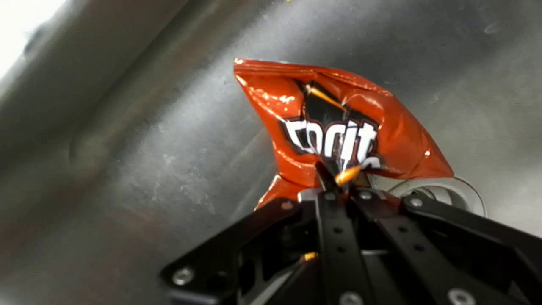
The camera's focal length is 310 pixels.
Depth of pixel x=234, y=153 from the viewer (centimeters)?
The depth of pixel x=234, y=153 is 25.2 centimeters.
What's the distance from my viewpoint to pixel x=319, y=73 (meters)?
The depth of pixel x=319, y=73 is 0.145 meters.
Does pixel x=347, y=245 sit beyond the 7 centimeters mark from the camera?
yes
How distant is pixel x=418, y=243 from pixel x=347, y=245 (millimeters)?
The actual distance between pixel x=347, y=245 and pixel x=418, y=243 is close to 21 millimeters.
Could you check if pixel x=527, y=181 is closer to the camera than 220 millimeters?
no
